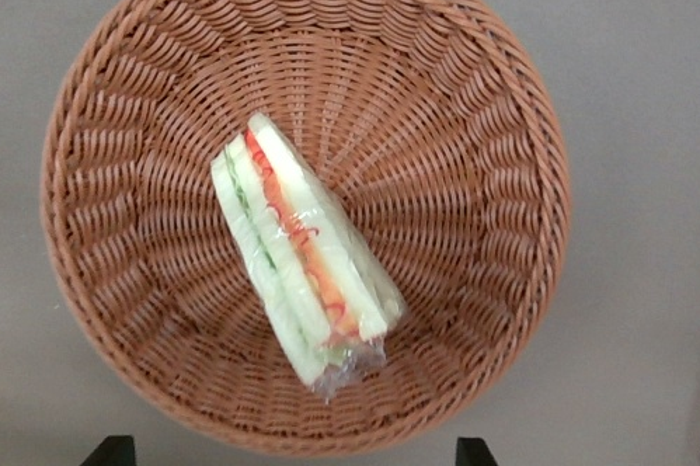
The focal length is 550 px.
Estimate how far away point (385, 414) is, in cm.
34.1
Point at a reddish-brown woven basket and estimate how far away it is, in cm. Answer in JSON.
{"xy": [403, 89], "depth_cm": 31.5}
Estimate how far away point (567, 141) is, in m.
0.335
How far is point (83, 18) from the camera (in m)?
0.323
